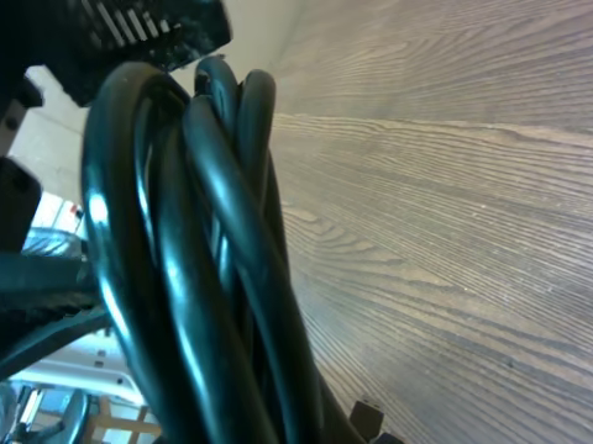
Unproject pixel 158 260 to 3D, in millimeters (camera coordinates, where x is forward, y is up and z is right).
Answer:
(61, -6, -21)

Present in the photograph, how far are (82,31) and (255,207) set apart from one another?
10.6cm

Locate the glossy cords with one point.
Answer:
[193, 247]

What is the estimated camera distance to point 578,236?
1.026ft

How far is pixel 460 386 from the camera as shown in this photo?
0.342 m

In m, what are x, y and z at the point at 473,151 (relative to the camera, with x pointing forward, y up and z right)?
(0.418, 0.073, 0.181)

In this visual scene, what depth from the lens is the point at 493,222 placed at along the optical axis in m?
0.372

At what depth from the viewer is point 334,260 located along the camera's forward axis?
53.2 centimetres

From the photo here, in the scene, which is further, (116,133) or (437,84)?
(437,84)

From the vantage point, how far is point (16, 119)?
137 mm

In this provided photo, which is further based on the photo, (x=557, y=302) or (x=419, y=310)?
(x=419, y=310)

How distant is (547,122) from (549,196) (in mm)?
73

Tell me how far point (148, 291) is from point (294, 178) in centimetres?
64.1

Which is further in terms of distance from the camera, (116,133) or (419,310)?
(419,310)

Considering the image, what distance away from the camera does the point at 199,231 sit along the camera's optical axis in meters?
0.063

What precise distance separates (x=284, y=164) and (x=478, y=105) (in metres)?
0.379

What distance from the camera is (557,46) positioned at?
385 mm

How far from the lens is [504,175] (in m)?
0.380
